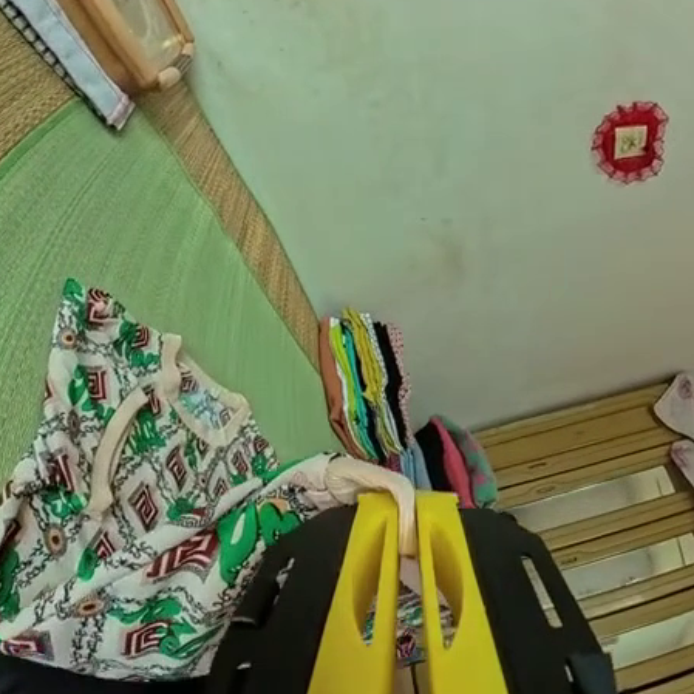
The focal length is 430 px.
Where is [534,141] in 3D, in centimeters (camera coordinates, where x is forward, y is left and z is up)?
(138.9, -59.4, 75.3)

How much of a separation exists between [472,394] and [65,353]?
2.277 metres

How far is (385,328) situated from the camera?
170.3 centimetres

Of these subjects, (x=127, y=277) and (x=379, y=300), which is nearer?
(x=127, y=277)

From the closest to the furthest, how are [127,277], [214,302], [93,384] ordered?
[93,384], [127,277], [214,302]

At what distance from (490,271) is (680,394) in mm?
1666

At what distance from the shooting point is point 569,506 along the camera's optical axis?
2.230 m

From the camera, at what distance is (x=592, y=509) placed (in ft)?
7.082

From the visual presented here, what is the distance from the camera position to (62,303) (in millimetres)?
523

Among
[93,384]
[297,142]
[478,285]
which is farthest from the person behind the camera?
[478,285]

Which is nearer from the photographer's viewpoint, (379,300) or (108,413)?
(108,413)

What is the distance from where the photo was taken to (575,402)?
2.616 meters

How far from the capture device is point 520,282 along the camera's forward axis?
187.0cm

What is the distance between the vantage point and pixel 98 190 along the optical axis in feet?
2.241

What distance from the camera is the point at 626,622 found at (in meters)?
1.666

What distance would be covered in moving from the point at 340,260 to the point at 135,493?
134.5 centimetres

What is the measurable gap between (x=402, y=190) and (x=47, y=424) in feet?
4.503

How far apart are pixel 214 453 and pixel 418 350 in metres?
1.529

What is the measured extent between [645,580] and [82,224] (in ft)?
9.050

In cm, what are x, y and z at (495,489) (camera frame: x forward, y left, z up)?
(195.5, -72.8, -67.0)

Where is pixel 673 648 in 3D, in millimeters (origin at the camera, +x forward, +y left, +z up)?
(1462, -1757, -1470)

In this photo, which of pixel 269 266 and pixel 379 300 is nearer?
pixel 269 266

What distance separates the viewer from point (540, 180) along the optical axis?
149.9 centimetres
